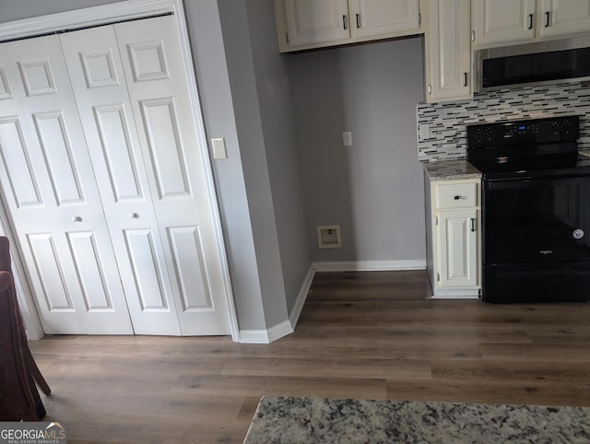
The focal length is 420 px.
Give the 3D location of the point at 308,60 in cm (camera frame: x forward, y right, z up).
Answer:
(320, 10, 124)

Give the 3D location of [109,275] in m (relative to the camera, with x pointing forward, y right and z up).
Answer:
(2.82, -1.26, -0.37)

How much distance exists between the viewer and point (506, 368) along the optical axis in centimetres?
214

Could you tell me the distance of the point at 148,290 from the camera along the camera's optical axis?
2787 mm

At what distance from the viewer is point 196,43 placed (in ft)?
7.36

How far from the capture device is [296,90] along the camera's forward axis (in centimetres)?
327

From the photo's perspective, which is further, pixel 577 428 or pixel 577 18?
pixel 577 18

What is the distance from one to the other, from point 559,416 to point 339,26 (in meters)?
2.71

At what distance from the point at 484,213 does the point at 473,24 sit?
1.20 meters

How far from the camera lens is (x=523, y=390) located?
1972 mm

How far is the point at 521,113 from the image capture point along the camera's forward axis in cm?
299

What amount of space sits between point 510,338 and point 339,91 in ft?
6.79

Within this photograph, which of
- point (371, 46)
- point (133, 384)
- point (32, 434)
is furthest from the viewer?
point (371, 46)

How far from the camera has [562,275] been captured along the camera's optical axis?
2643 millimetres

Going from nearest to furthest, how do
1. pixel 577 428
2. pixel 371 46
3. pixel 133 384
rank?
pixel 577 428 < pixel 133 384 < pixel 371 46

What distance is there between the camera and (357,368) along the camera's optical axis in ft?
7.46

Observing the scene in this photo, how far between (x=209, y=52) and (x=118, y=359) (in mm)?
1956

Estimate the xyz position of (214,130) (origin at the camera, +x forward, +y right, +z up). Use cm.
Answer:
(235, -46, 52)

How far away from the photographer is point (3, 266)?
2.02 m

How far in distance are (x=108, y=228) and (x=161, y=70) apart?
1075 mm

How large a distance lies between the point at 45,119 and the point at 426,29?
98.0 inches

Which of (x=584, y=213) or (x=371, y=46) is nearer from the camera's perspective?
(x=584, y=213)

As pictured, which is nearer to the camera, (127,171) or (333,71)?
(127,171)
